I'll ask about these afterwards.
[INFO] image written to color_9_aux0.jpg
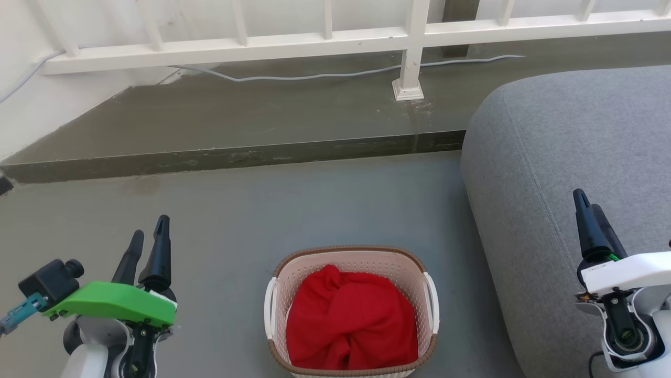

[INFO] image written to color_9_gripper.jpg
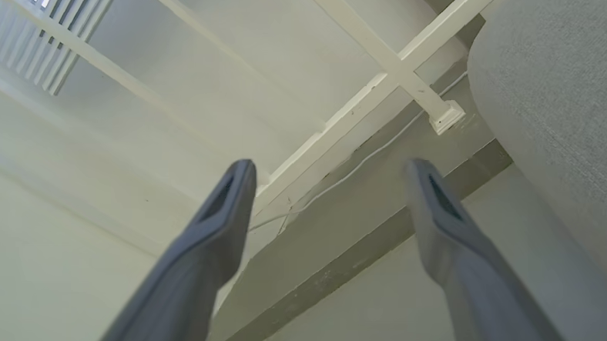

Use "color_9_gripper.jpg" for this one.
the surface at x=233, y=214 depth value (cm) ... 9.1
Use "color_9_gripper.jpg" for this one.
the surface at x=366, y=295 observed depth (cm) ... 82.6
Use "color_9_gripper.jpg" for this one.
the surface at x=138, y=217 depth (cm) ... 106.6
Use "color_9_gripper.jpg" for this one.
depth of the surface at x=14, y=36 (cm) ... 88.6
